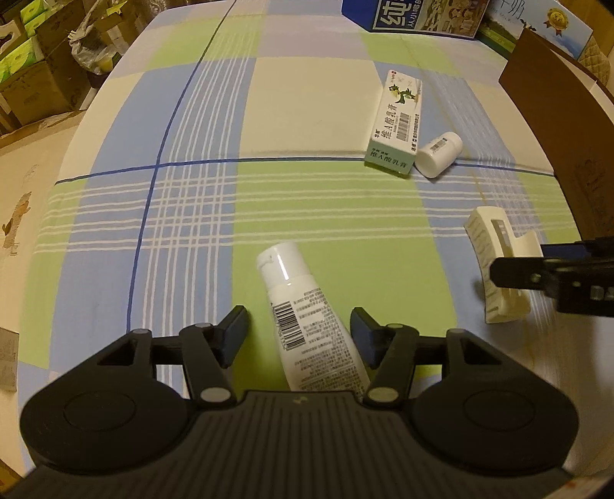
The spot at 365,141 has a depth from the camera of 238 millimetres.
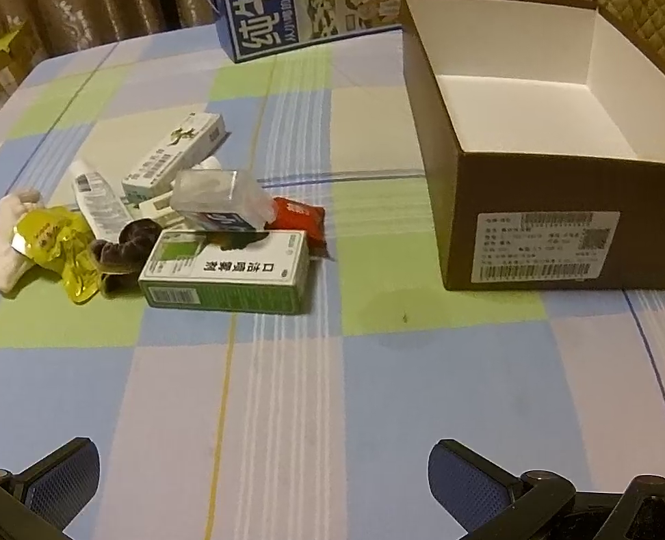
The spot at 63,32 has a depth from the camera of 1557 millimetres.
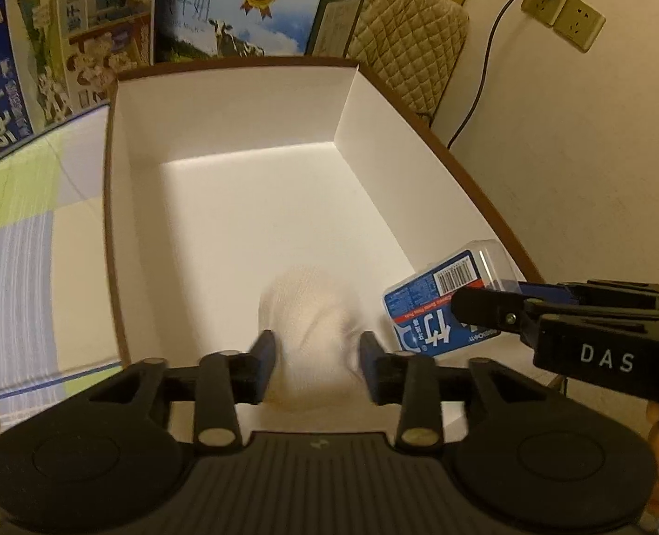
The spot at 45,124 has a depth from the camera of 291 millimetres.
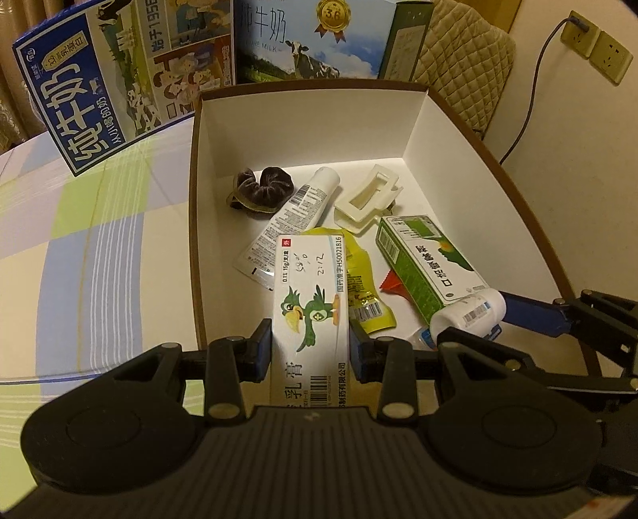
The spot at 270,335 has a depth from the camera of 138 millimetres.
